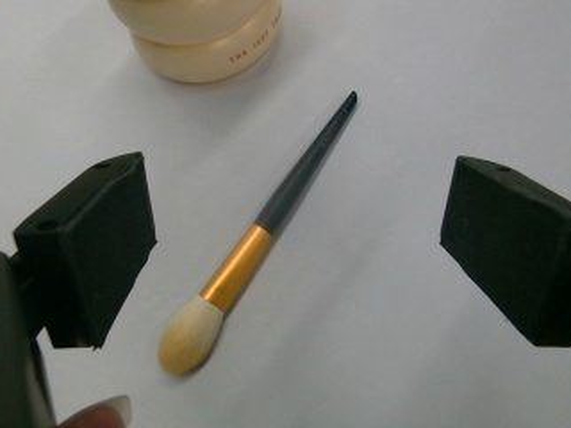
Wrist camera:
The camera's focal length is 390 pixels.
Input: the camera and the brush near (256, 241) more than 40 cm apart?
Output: Nope.
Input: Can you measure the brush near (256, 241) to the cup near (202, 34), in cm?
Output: Approximately 12.1 cm.
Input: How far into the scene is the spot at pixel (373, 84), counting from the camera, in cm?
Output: That's 24.3 cm.
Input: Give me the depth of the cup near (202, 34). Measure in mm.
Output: Close to 217 mm.
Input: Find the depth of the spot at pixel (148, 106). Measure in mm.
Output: 259 mm.
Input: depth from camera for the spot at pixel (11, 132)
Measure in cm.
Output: I'd estimate 26.3 cm.
